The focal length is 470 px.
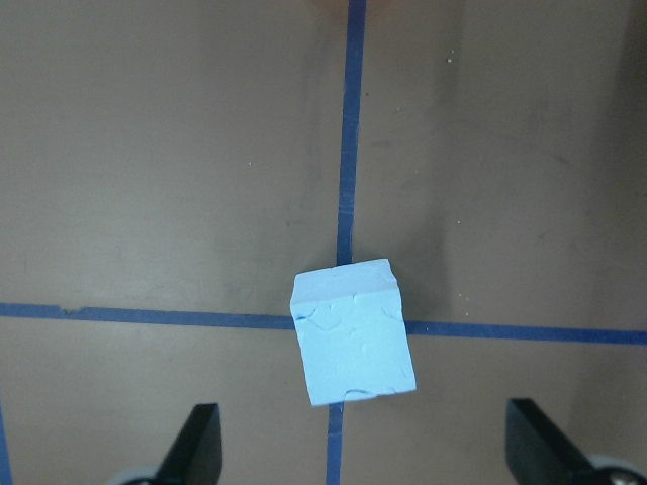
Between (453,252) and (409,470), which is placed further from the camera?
(409,470)

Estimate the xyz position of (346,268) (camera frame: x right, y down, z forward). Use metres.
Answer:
(0.013, 0.016, 0.295)

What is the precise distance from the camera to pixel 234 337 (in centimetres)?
32.0

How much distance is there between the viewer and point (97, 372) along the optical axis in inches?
12.94

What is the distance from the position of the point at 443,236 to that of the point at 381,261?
0.139 feet

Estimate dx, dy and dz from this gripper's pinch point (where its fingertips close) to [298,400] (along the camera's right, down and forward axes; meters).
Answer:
(-0.031, 0.054, 0.171)

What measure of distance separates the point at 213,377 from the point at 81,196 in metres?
0.148

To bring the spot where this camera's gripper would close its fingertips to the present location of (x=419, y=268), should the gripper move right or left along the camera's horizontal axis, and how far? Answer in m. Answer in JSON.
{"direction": "right", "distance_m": 0.049}

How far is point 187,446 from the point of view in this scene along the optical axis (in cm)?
11.9

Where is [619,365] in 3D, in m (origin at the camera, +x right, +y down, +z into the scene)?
(0.200, 0.084, 0.318)

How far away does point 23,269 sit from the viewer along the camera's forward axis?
1.021ft

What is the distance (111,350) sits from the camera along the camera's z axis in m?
0.324

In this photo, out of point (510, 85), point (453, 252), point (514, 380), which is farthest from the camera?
point (514, 380)

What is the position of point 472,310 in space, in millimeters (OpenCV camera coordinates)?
(97, 45, 311)

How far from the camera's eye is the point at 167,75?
279 mm

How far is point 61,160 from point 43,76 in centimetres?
5.0

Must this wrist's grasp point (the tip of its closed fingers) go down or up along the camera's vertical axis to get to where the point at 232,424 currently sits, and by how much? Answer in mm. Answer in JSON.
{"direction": "down", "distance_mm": 73}

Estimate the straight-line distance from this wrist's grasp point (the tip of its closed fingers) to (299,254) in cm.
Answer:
15.6

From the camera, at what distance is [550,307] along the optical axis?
309 millimetres

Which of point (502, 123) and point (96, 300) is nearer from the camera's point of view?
point (502, 123)

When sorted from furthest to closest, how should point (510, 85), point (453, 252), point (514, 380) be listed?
point (514, 380), point (453, 252), point (510, 85)

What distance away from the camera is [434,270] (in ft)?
1.002

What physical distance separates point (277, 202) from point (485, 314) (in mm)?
156

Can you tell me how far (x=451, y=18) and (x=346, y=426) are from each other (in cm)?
27.4

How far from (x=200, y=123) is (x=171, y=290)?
0.364 feet

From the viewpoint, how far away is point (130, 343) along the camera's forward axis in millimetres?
323
